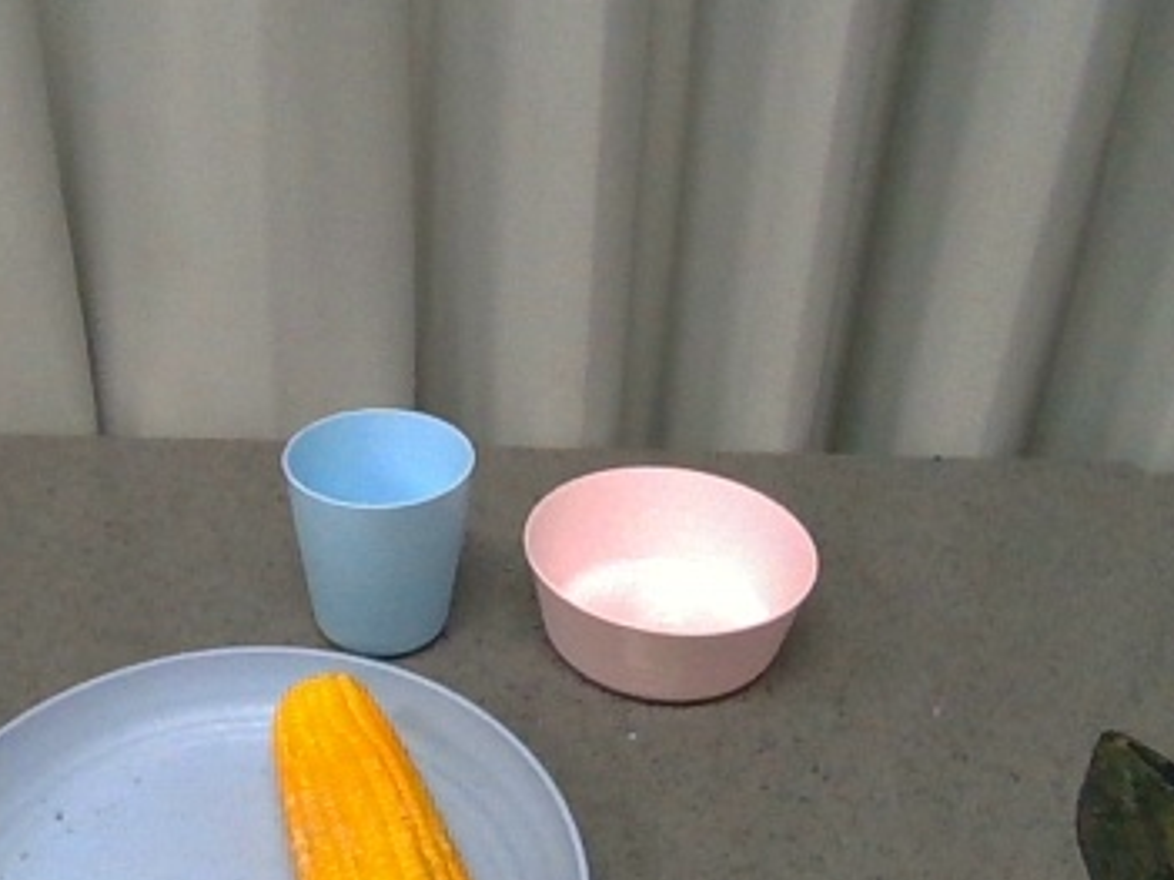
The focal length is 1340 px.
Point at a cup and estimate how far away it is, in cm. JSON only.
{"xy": [376, 476], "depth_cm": 57.7}
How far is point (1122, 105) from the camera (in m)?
0.645
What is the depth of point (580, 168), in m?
0.647
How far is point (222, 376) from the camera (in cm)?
71.3
